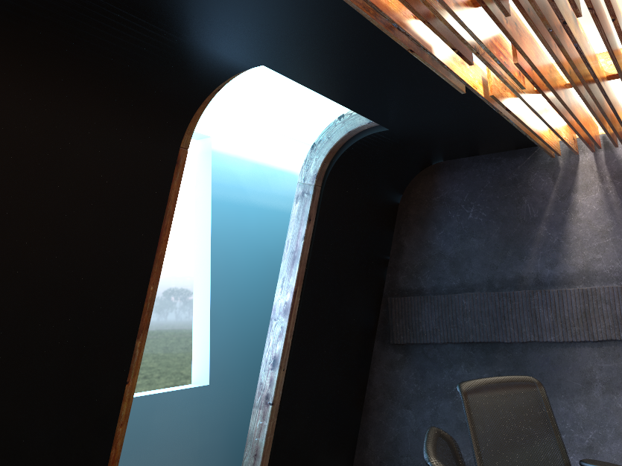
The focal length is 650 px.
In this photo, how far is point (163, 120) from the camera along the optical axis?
3.87 m

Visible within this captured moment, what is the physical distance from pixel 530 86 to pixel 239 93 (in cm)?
260

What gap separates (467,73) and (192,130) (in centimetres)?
177

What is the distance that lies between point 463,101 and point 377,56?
1143 millimetres

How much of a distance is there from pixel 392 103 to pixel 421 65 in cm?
72

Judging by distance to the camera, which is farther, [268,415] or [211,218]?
[211,218]

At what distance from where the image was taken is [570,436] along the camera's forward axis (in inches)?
231

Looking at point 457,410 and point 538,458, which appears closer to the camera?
point 538,458

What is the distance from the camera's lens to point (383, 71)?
3943 mm

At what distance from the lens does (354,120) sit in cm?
532

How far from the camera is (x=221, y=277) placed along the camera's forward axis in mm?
6214

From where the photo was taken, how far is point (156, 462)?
5.39m

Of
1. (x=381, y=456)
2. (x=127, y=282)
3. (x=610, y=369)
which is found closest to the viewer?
(x=127, y=282)

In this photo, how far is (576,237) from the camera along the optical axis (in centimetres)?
592

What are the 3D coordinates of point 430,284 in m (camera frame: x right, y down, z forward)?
(1.19, 0.50, 6.62)

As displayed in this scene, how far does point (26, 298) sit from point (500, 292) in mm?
4283

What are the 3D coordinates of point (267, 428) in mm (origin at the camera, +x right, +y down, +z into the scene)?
(-339, 1529, 5516)

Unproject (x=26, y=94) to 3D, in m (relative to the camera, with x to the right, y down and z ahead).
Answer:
(-1.38, -0.67, 3.13)

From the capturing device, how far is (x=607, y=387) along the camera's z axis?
5.73m

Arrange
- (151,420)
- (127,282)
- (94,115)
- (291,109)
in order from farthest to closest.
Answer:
(291,109) > (151,420) > (127,282) > (94,115)

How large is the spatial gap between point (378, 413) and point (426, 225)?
1.91 m

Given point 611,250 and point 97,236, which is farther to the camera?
point 611,250

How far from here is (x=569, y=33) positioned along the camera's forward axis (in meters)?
3.17
